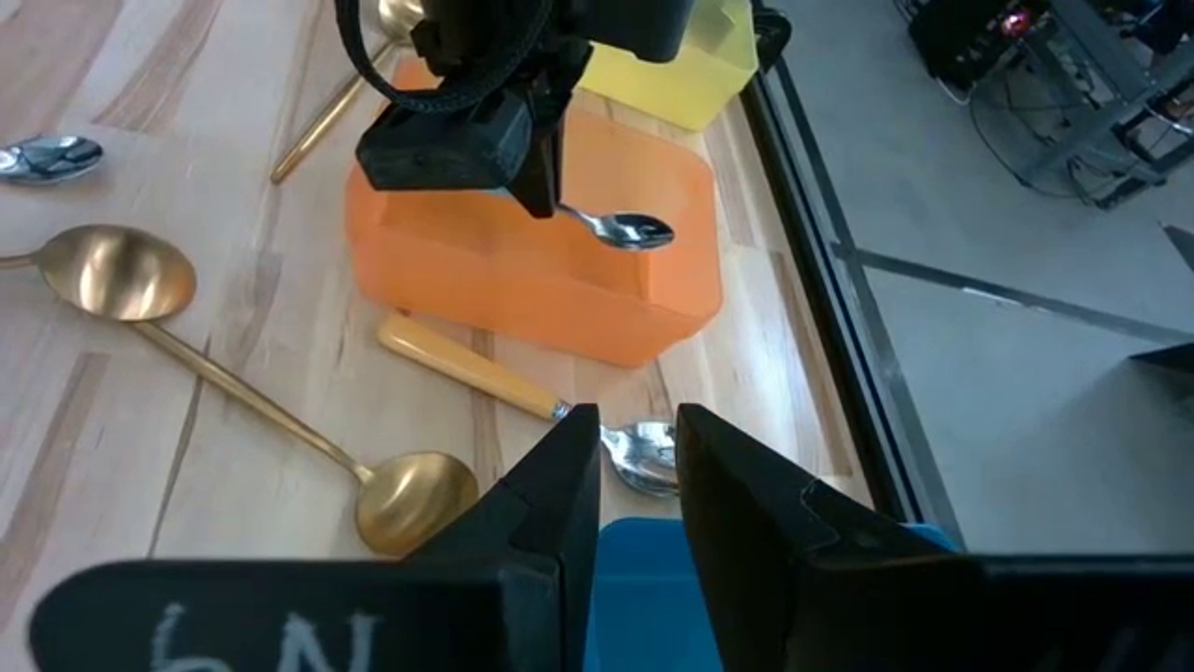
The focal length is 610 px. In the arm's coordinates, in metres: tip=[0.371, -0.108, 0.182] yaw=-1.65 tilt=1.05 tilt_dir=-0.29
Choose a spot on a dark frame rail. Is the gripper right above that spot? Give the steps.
Dark frame rail: pixel (819, 243)
Where the gripper would land: (461, 633)
Gap right in the image ≈ 0.225 m
Gap up in the image ≈ 0.278 m
Image right, in the arm's axes = (cos(yaw), sin(yaw)) = (cos(-1.65), sin(-1.65)) = (-0.079, -0.997)
Image up, in the arm's axes = (-sin(yaw), cos(yaw)) = (0.997, -0.079)
Move = gap right × image right + gap up × image up = 0.225 × (-0.079, -0.997) + 0.278 × (0.997, -0.079) = (0.259, -0.246) m
New position = tip + move = (0.371, -0.108) + (0.259, -0.246) = (0.630, -0.354) m
Distance to move = √(0.259² + (-0.246)²) = 0.357 m
Lined up (within 0.02 m)? 0.357 ≥ 0.02, so no
